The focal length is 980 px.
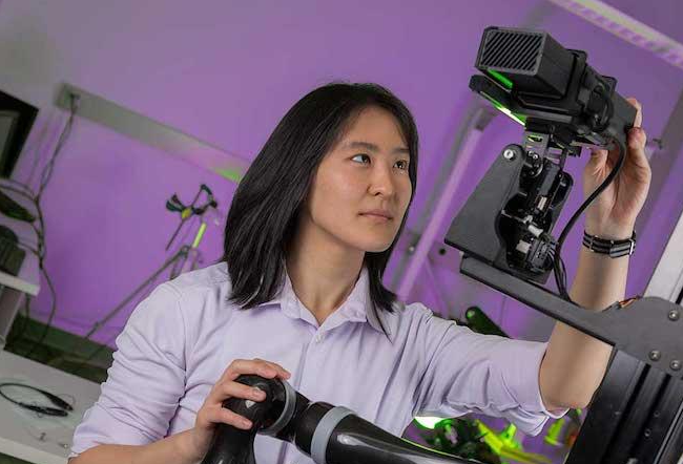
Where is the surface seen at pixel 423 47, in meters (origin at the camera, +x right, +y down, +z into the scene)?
(0.45, -1.00, 5.33)

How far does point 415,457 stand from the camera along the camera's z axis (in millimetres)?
921

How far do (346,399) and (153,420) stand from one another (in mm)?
286

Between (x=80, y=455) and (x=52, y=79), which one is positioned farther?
(x=52, y=79)

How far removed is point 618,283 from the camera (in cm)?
118

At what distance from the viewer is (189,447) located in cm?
116

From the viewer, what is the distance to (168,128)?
5.12m

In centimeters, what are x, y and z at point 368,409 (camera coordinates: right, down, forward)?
(4, 27, 148)

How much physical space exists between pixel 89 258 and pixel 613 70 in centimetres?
300

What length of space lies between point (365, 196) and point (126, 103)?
388cm

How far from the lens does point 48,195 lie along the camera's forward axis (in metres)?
5.05

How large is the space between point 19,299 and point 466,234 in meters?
2.77

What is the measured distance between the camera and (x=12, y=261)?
133 inches

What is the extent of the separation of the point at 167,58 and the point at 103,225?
93cm

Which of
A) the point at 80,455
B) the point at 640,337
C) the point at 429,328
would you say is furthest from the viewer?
the point at 429,328

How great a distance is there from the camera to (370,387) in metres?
1.49

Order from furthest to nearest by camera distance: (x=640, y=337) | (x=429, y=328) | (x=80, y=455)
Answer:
(x=429, y=328) → (x=80, y=455) → (x=640, y=337)

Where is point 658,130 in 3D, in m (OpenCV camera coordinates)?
(1.75, -0.56, 5.38)

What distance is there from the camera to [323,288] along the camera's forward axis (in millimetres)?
1541

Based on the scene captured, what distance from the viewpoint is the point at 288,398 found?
103cm

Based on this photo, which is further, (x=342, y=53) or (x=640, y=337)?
(x=342, y=53)

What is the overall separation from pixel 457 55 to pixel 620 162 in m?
4.44

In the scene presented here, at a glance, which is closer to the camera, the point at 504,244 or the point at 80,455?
the point at 504,244
